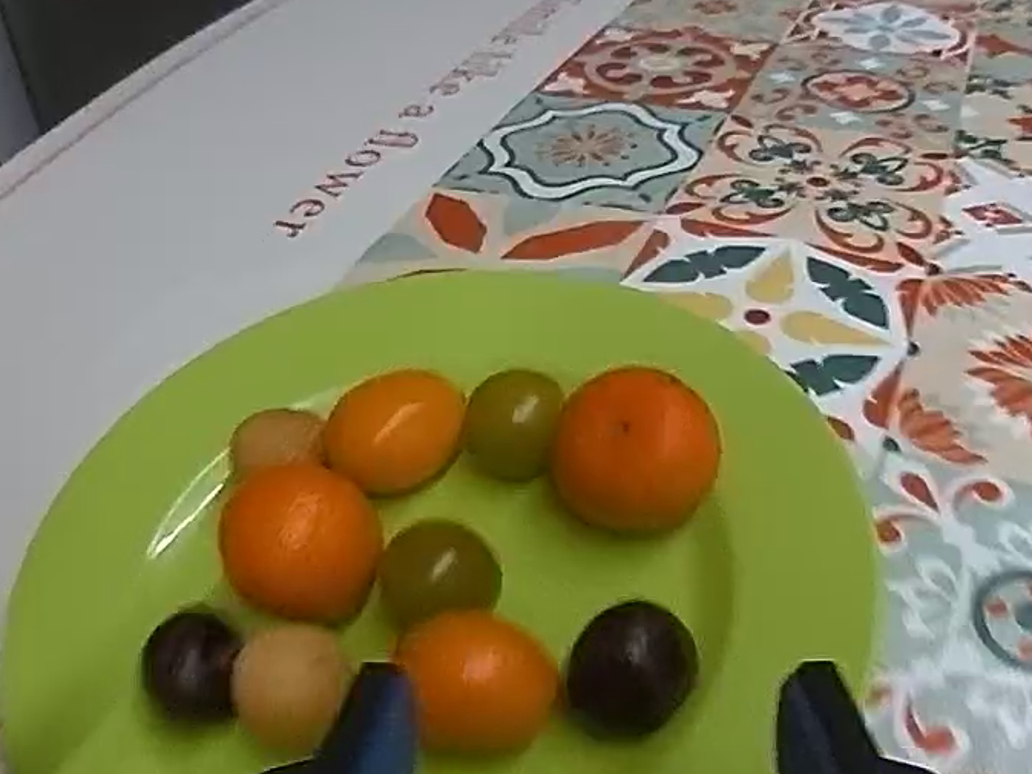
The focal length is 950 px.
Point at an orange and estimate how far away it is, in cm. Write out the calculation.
Pixel: (480, 678)
Opposite edges: (455, 613), (510, 753)
Size in the image = sqrt((510 - 455)**2 + (753 - 613)**2) = 150 px
Physical size ~ 3.1 cm
Depth = focal length * physical size / size in the image = 950 * 3.1 / 150 = 19.6 cm
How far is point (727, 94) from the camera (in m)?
0.42
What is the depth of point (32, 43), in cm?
80.5
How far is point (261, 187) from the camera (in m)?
0.40
